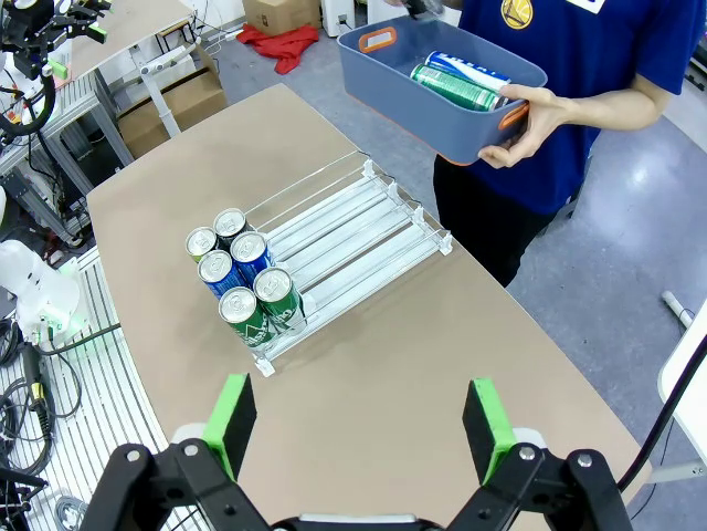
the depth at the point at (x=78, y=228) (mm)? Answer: approximately 1714 mm
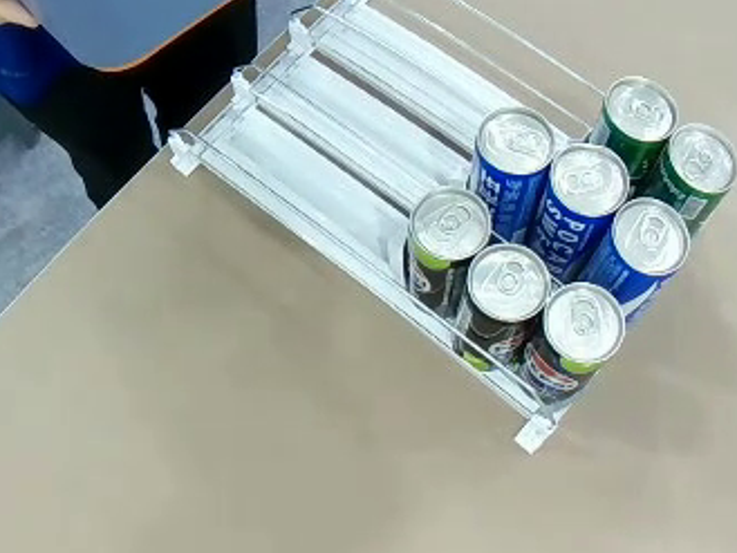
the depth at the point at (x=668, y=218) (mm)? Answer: approximately 490 mm
